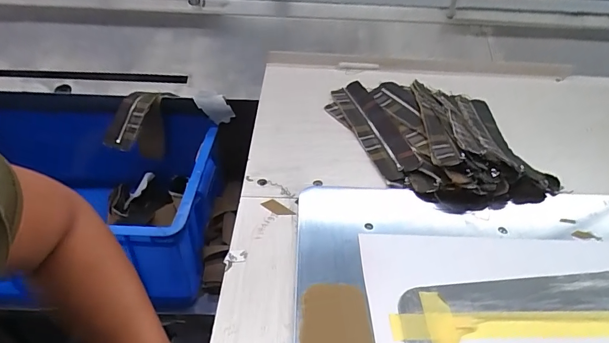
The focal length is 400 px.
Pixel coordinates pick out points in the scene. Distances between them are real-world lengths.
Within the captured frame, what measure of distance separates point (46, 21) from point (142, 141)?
58.4 centimetres

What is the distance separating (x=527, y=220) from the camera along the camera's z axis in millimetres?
449

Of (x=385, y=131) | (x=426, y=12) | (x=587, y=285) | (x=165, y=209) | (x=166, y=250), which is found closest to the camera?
(x=587, y=285)

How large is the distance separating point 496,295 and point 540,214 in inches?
6.06

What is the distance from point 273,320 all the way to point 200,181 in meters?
0.440

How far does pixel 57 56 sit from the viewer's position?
118.8cm

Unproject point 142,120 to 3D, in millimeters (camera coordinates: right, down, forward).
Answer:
(-336, -107, 835)

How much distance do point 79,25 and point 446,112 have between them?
1.025 metres

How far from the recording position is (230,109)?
2.762 ft

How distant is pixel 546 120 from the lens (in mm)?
655

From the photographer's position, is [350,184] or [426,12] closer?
[350,184]

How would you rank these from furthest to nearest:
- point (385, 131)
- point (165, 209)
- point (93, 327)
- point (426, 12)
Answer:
point (426, 12)
point (165, 209)
point (385, 131)
point (93, 327)

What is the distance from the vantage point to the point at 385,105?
614mm

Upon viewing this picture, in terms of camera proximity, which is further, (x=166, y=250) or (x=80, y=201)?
(x=166, y=250)

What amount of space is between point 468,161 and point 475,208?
0.057 metres

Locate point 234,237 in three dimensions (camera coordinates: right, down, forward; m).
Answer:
(-0.074, 0.070, 0.426)

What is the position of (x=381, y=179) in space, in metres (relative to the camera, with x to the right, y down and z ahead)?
(0.098, 0.010, 0.502)

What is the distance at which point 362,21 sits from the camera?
1046 millimetres

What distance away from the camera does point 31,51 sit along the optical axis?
1.191 meters

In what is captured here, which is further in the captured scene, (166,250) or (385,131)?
(166,250)

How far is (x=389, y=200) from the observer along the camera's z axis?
46.6 centimetres

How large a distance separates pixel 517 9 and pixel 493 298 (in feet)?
3.348

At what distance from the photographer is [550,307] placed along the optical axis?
352 mm
